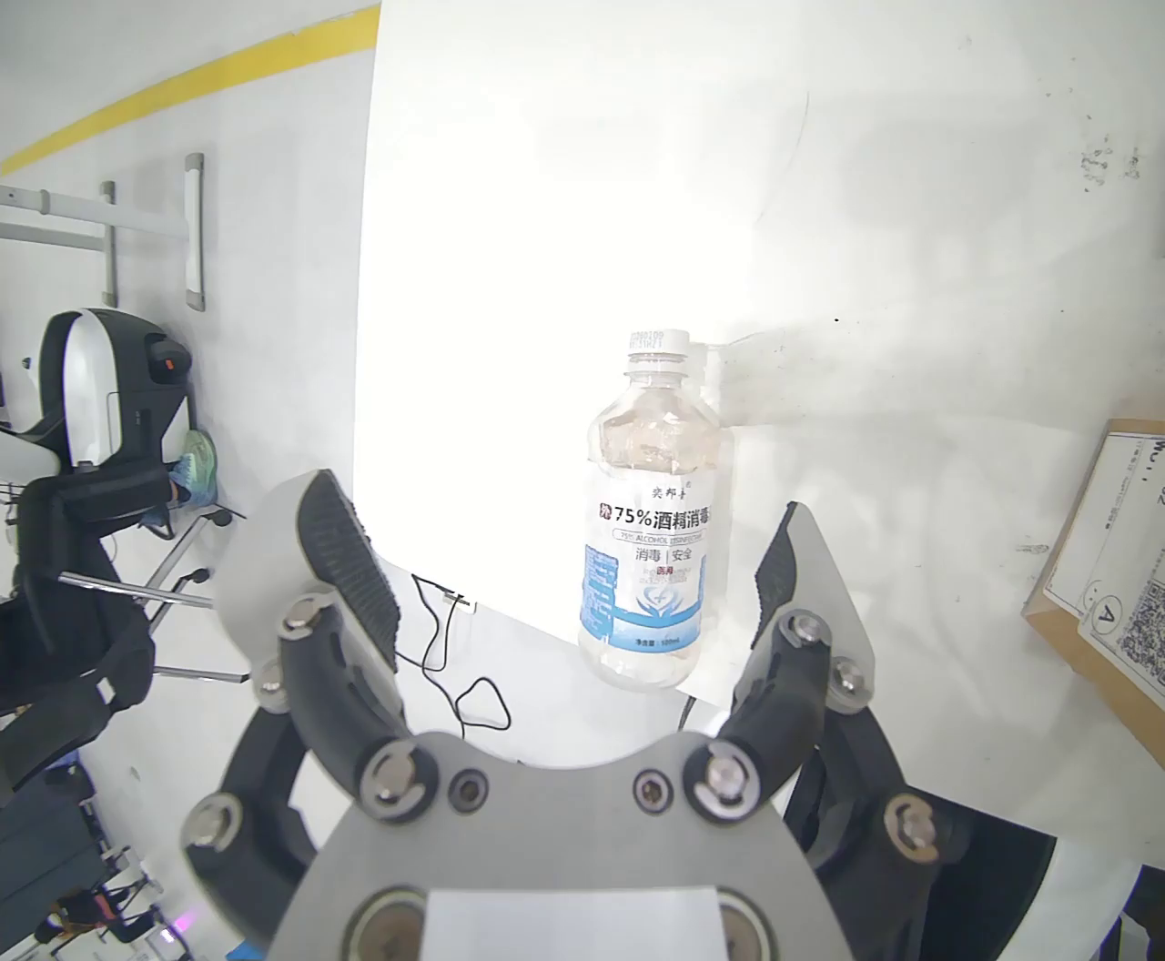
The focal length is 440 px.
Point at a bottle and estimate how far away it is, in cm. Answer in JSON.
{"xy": [653, 445], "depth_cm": 19.7}
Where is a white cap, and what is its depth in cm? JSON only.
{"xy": [644, 341], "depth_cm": 19.7}
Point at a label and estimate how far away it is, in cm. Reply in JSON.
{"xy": [649, 521], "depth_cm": 20.2}
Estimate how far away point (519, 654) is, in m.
1.121
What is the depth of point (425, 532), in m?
0.343
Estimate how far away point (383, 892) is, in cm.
5.2
